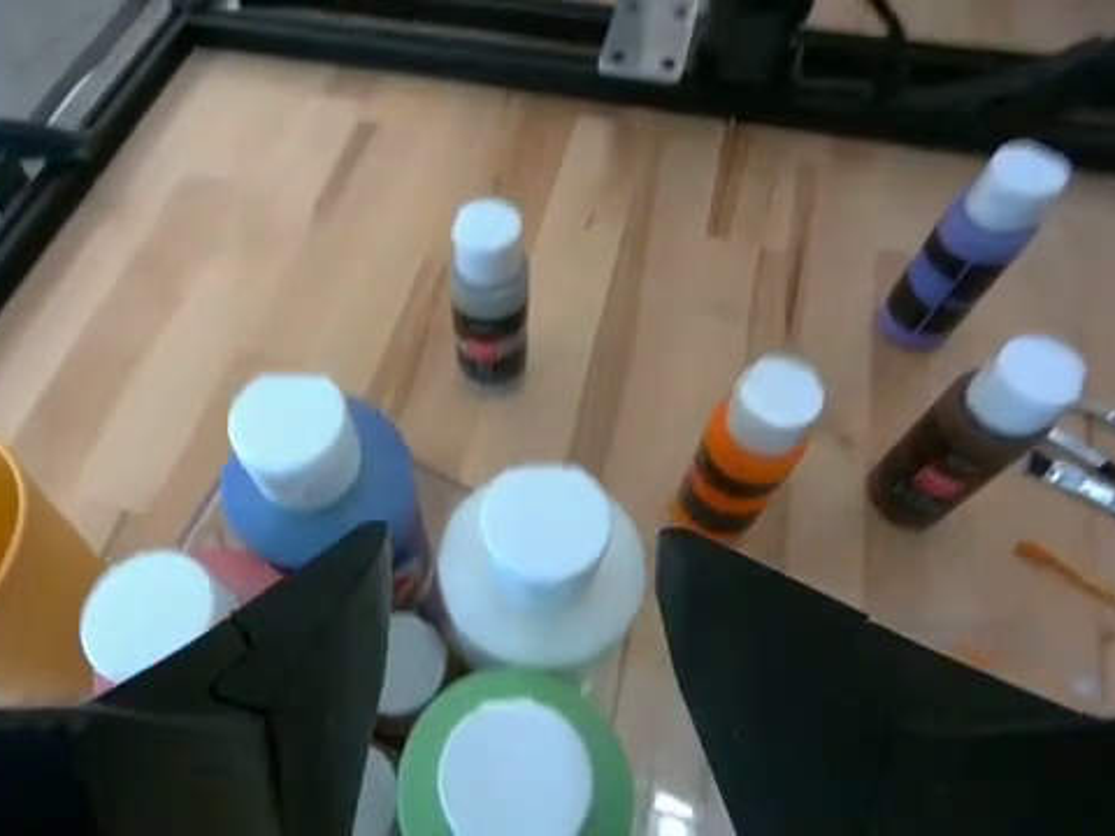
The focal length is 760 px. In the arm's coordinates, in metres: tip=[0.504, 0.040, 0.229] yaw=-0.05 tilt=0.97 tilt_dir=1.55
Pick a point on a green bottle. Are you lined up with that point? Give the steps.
Green bottle: at (509, 755)
Spot straight below the gripper: (516, 679)
Gap right in the picture: about -0.002 m
Gap up in the picture: about -0.019 m
Picture right, in the arm's axes = (cos(yaw), sin(yaw)) = (cos(-0.05), sin(-0.05)) = (0.999, -0.050)
Picture up, in the arm's axes = (-sin(yaw), cos(yaw)) = (0.050, 0.999)
Move = gap right * picture right + gap up * picture up = -0.002 * (0.999, -0.050) + (-0.019) * (0.050, 0.999) = (-0.003, -0.019) m
New position = tip + move = (0.504, 0.040) + (-0.003, -0.019) = (0.501, 0.021) m
Distance to move = sqrt((-0.003)^2 + (-0.019)^2) = 0.019 m
Lined up (within 0.02 m)? 0.019 < 0.02, so yes
